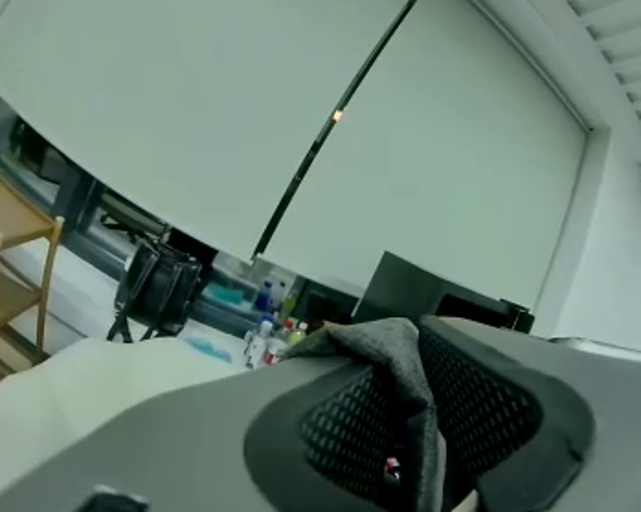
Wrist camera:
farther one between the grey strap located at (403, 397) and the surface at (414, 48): The surface at (414, 48).
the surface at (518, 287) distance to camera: 149 cm.
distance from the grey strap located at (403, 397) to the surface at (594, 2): 219 cm.
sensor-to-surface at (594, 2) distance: 63 cm.
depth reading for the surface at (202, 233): 110 cm.
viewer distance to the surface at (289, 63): 98 cm.
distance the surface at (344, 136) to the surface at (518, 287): 142 cm.
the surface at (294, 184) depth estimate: 112 cm.
